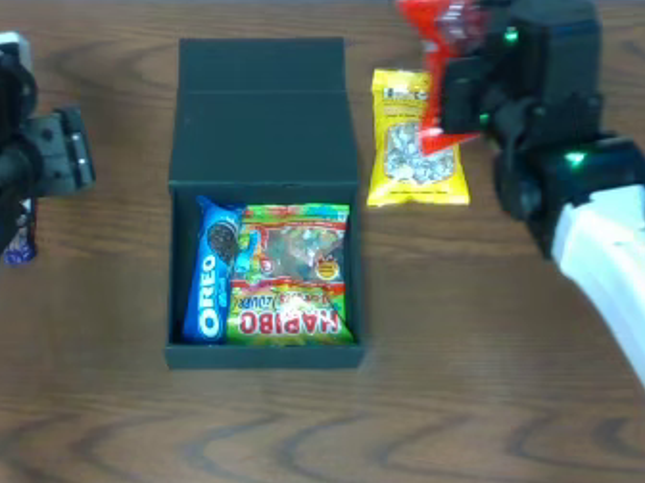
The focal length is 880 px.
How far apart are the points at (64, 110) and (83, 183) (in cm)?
6.2
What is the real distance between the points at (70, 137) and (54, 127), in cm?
2.5
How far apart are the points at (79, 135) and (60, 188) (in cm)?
4.7
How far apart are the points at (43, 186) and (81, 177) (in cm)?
3.4
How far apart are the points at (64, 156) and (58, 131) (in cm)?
2.1
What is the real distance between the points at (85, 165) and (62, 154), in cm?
2.9
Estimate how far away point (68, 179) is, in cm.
72.3
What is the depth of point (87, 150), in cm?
73.5
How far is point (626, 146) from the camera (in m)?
0.582
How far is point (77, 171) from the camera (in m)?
0.733
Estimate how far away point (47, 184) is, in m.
0.726
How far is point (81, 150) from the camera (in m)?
0.733
